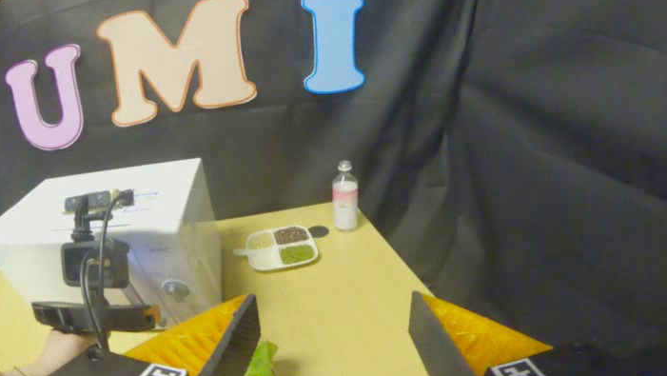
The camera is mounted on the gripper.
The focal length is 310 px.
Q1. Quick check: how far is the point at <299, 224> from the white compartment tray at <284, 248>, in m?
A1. 0.123 m or so.

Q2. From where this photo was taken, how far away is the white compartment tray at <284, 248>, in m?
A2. Roughly 0.674 m from the viewpoint.

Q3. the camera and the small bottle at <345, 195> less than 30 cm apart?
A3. No

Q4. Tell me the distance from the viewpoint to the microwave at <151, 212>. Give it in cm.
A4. That's 38.4 cm.

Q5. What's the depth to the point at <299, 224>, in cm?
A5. I'd estimate 78.4 cm.

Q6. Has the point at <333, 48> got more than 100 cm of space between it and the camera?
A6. No

